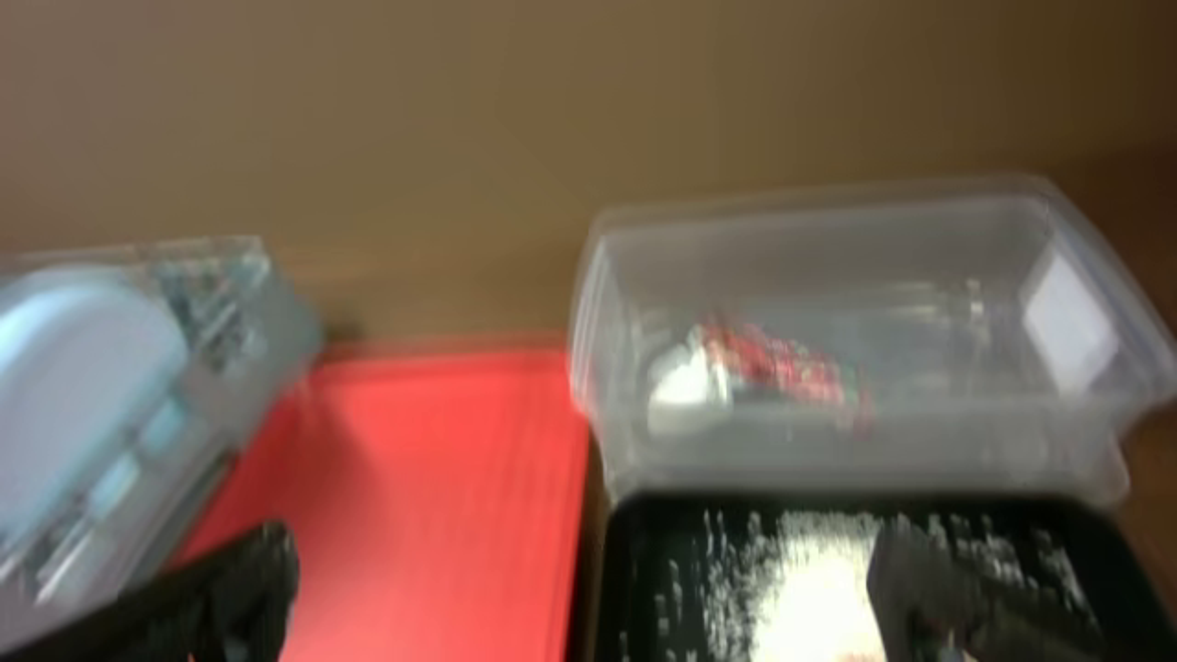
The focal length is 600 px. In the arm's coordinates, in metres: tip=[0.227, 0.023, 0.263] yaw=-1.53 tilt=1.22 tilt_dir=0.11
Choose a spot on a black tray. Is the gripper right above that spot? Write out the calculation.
Black tray: at (655, 536)
Going straight down, the gripper lands: below the image
Offset right in the image ≈ -0.004 m
Offset up in the image ≈ 0.137 m
Image right, in the arm's axes = (cos(yaw), sin(yaw)) = (cos(-1.53), sin(-1.53)) = (0.041, -0.999)
Image up, in the arm's axes = (-sin(yaw), cos(yaw)) = (0.999, 0.041)
Move = offset right × image right + offset up × image up = -0.004 × (0.041, -0.999) + 0.137 × (0.999, 0.041) = (0.137, 0.010) m
New position = tip + move = (0.227, 0.023) + (0.137, 0.010) = (0.364, 0.033) m
Distance to move = √(0.137² + 0.010²) = 0.137 m
Lined up (within 0.02 m)? 0.137 ≥ 0.02, so no
